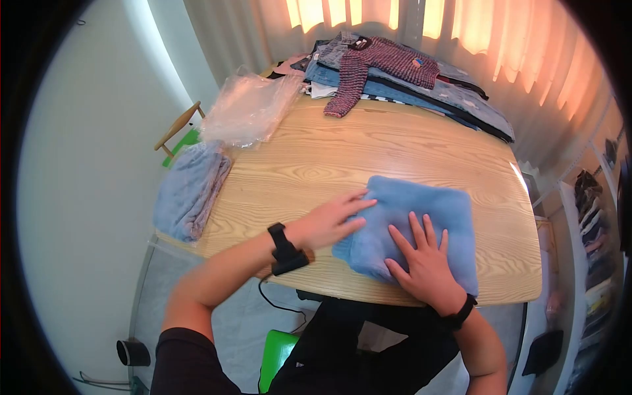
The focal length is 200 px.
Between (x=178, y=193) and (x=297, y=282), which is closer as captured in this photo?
(x=297, y=282)

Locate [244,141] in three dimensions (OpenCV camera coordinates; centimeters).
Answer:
(-25.2, -19.4, 56.3)

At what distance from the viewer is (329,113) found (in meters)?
0.62

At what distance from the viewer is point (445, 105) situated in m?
0.58

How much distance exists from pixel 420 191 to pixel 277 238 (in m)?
0.28

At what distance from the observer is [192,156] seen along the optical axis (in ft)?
1.62

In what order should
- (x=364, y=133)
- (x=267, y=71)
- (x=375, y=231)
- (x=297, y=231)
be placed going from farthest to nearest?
(x=267, y=71), (x=364, y=133), (x=375, y=231), (x=297, y=231)

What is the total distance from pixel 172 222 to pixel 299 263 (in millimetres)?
360

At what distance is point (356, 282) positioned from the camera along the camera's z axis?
36.9 centimetres

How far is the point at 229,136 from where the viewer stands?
55.6 cm

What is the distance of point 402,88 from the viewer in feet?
2.06

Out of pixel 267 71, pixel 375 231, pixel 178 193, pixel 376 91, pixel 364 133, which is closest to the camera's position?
pixel 375 231

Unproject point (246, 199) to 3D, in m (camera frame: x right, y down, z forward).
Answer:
(-0.206, -0.016, 0.495)

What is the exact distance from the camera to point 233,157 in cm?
58.1

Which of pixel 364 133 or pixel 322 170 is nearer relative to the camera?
pixel 322 170

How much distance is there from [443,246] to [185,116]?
134.1 cm

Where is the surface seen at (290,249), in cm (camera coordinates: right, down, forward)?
(-5.8, 7.2, 32.1)

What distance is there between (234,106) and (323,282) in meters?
0.66

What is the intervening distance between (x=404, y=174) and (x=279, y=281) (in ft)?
1.27

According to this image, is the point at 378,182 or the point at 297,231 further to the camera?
the point at 378,182

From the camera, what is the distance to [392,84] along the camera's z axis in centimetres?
63.7

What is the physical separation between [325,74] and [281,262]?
0.76 metres

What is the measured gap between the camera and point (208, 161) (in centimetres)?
48.6
